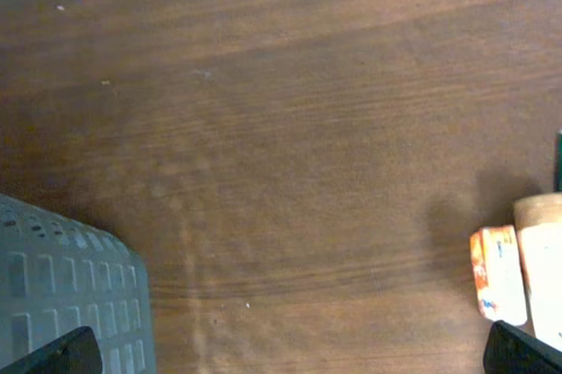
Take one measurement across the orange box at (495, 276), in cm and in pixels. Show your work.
Actual size ≈ 3.9 cm
Edge pixels: (475, 280), (521, 273)
Size in the image = √((521 − 475)² + (280 − 273)²) = 47 px
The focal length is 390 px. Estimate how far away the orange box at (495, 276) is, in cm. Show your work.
Distance from the camera = focal length × actual size ÷ size in the image = 390 × 3.9 ÷ 47 = 32.4 cm
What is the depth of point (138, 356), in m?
0.348
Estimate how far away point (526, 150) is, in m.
0.369
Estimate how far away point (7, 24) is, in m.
0.500
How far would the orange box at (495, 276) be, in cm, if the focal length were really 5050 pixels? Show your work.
Distance from the camera = focal length × actual size ÷ size in the image = 5050 × 3.9 ÷ 47 = 419.0 cm
